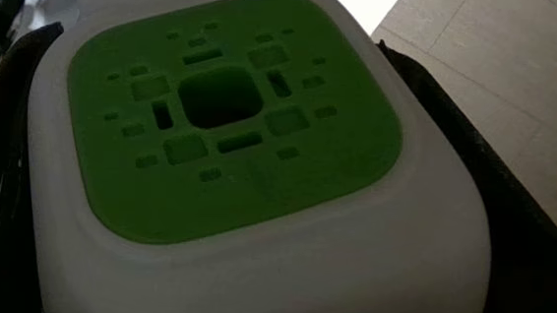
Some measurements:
### Point (116, 32) — depth? A rough figure will do. Don't use digits.
nine centimetres

### Is point (157, 247) set back farther from the camera than point (489, 80)? Reply YES or NO.
NO

### What's the range from the camera to point (376, 303)? A rough figure will do. Don't use digits.
seven centimetres

